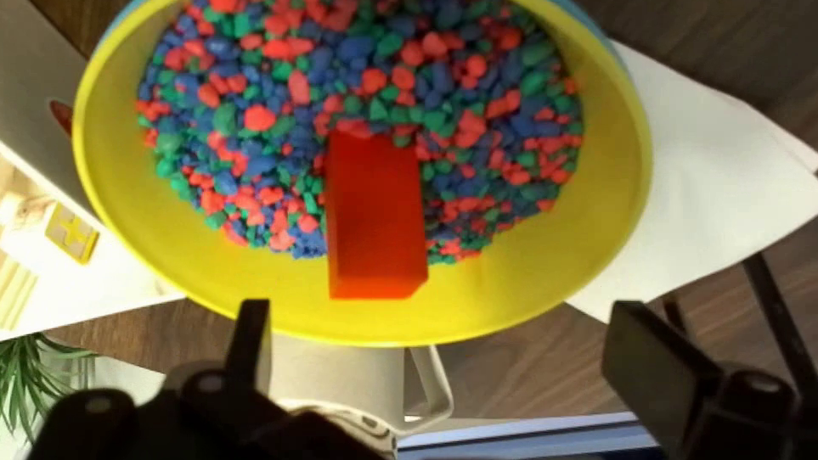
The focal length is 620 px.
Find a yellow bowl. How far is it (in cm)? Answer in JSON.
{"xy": [494, 290], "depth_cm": 25.0}
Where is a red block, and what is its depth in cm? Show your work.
Pixel: (375, 220)
Edge pixels: (326, 217), (422, 213)
Span in pixels = √((422 − 326)² + (217 − 213)²) = 96 px
Real span ≈ 3.2 cm
Depth = focal length × real span / span in pixels = 620 × 3.2 / 96 = 20.7 cm
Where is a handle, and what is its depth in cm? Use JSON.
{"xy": [433, 378], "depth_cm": 32.4}
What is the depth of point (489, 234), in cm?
25.0
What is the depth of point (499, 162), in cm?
20.6
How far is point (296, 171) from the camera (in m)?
0.227
